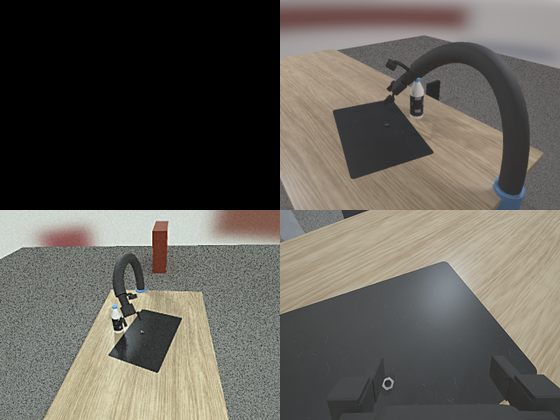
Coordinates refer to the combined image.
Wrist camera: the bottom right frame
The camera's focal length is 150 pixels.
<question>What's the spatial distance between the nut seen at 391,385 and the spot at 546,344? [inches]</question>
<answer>11.8 inches</answer>
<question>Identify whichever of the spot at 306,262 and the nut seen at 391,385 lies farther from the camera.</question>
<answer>the spot at 306,262</answer>
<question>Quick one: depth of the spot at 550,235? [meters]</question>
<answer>0.484 meters</answer>
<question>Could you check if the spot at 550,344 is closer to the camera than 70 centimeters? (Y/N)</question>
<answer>Y</answer>
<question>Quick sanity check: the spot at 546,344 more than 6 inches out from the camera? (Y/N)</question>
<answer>Y</answer>
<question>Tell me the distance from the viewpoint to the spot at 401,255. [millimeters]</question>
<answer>380 millimeters</answer>
